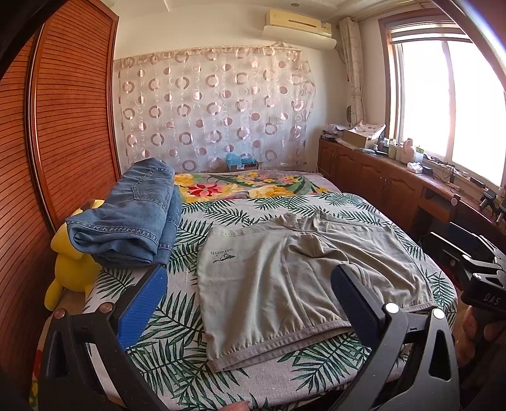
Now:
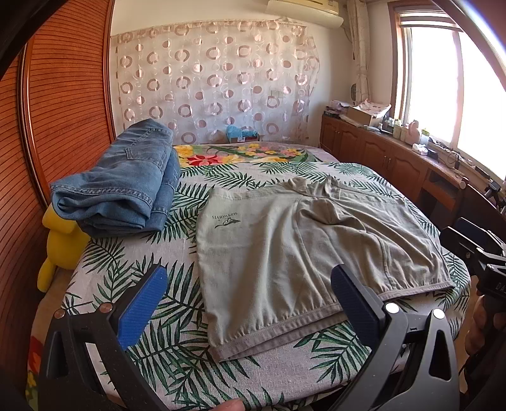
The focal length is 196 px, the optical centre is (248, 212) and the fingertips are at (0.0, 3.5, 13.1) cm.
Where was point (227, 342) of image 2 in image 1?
[222, 357]
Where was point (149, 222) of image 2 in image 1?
[156, 257]
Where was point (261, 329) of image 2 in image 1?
[250, 347]
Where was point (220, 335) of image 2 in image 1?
[217, 351]
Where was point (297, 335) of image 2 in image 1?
[280, 352]
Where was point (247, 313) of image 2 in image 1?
[238, 334]
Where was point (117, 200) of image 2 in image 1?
[128, 239]
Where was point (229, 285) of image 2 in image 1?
[225, 312]
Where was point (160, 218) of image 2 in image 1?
[165, 253]
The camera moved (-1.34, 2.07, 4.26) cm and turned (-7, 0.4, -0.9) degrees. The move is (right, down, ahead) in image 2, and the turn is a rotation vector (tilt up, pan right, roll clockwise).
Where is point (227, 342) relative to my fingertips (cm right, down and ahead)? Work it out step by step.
Same point in image 1: (222, 357)
Lens distortion: too large to triangulate
Estimated depth: about 13.8 cm
Right of the camera: about -1.8 cm
Down from the camera: about 10.9 cm
From the fingertips = (right, down, depth) - fingertips = (-1.8, 10.9, 13.8) - (0.0, 3.5, 13.1) = (-1.8, 7.4, 0.7) cm
Would the fingertips close on that exact spot? no
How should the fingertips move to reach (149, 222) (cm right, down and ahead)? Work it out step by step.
Same point in image 1: (156, 257)
Lens distortion: too large to triangulate
Estimated depth: about 24.6 cm
Right of the camera: about -13.7 cm
Down from the camera: about 1.3 cm
From the fingertips = (right, down, depth) - fingertips = (-13.7, 1.3, 24.6) - (0.0, 3.5, 13.1) = (-13.7, -2.2, 11.5) cm
Would the fingertips close on that exact spot? no
